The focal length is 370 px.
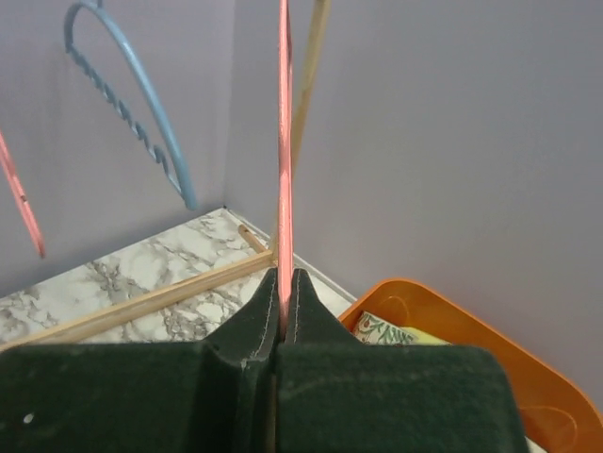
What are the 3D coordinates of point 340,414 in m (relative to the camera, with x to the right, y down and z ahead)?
(0.003, 0.015, 0.030)

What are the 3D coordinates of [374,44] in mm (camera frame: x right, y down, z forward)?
(120, -311, 624)

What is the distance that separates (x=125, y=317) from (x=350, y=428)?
0.74 meters

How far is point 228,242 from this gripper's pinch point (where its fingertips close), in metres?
0.79

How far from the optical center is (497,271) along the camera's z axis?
62.8cm

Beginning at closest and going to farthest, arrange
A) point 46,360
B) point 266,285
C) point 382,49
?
point 46,360
point 266,285
point 382,49

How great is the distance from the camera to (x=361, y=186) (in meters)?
0.75

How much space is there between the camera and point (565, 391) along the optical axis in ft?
1.87

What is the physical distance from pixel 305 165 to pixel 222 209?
31.6 centimetres

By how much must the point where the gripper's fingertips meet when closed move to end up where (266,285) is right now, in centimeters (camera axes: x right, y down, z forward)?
(-0.7, 0.0, -2.4)

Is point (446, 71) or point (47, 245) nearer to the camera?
point (446, 71)

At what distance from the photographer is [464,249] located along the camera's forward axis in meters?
0.65

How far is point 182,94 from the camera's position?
77.3 centimetres

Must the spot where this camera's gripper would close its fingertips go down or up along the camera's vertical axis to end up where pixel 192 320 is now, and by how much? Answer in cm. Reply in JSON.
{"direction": "down", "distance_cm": 15.9}

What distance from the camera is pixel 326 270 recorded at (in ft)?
2.94

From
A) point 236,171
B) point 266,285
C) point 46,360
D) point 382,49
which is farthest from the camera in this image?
point 236,171

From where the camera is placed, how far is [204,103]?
2.721 ft

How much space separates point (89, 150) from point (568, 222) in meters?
0.81

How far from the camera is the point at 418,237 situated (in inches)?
27.72

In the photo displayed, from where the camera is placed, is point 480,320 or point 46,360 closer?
point 46,360

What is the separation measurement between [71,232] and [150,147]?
1.509 feet

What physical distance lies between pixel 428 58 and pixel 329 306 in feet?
1.72

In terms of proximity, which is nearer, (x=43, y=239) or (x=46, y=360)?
(x=46, y=360)

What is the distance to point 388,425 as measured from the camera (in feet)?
0.10

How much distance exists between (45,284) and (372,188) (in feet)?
2.19

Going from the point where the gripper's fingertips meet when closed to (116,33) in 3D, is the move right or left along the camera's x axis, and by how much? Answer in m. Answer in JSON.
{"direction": "left", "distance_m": 0.179}

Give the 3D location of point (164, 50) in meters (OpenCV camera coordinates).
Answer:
(-0.264, -0.336, 0.693)
